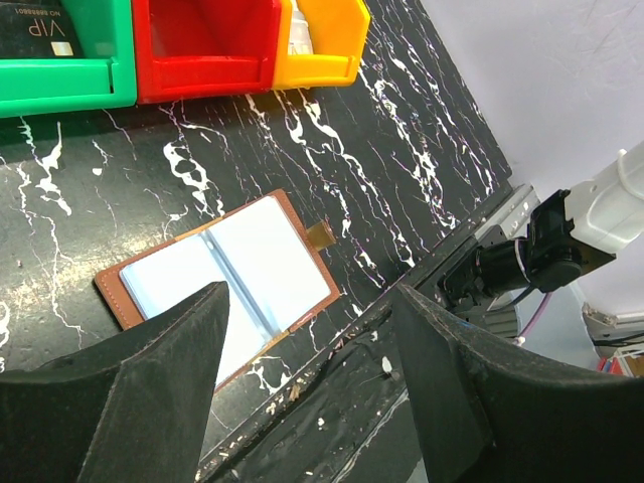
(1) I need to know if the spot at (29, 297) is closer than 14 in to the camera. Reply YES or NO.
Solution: YES
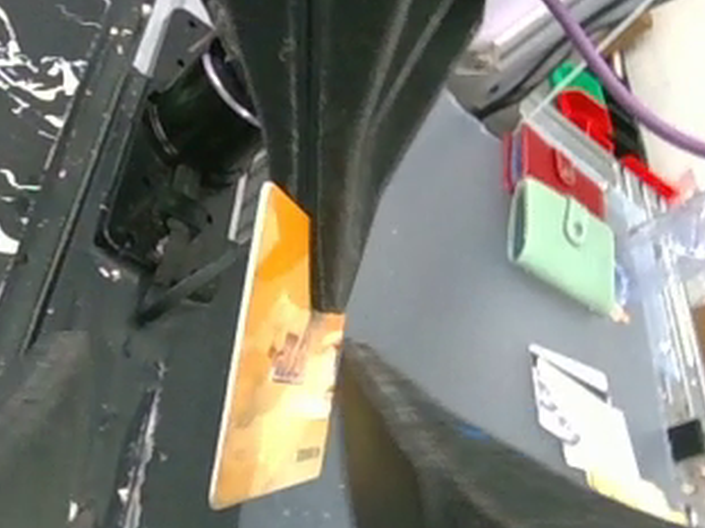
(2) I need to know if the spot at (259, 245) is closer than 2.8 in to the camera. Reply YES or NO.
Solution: NO
